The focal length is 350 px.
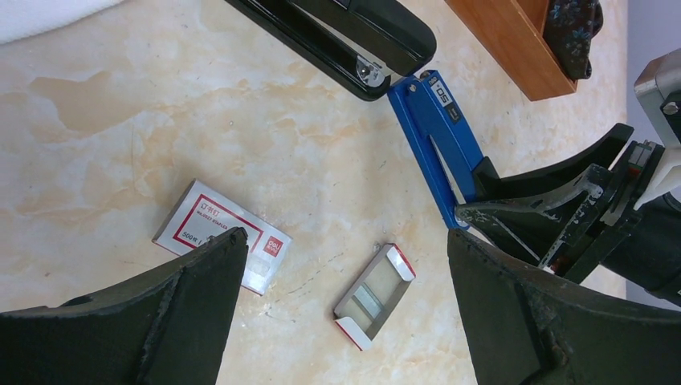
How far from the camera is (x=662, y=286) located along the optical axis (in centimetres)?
20.2

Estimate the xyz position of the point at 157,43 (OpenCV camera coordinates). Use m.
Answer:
(-0.100, -0.079, 0.183)

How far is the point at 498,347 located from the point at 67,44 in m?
0.218

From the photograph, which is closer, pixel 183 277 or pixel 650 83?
pixel 183 277

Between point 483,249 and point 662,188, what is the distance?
0.457 ft

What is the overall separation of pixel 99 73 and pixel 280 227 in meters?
0.126

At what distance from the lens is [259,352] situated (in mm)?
215

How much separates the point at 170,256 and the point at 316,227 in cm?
9.2

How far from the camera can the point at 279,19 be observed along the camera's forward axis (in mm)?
214

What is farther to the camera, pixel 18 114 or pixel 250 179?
pixel 250 179

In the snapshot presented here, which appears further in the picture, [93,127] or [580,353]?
[93,127]

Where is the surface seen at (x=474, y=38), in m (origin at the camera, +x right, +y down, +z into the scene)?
(0.129, -0.155, 0.348)

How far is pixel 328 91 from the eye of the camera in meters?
0.245

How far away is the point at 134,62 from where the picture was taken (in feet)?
0.579

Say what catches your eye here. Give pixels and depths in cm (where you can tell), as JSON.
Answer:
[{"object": "black stapler", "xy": [344, 36], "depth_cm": 21.0}, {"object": "staples", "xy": [367, 295], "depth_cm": 25.9}, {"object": "open carton tray", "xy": [399, 261], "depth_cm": 27.5}, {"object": "carton sleeve", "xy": [217, 228]}]

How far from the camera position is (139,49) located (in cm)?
17.8

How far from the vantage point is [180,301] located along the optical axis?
0.089 meters

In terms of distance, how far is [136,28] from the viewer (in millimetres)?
177
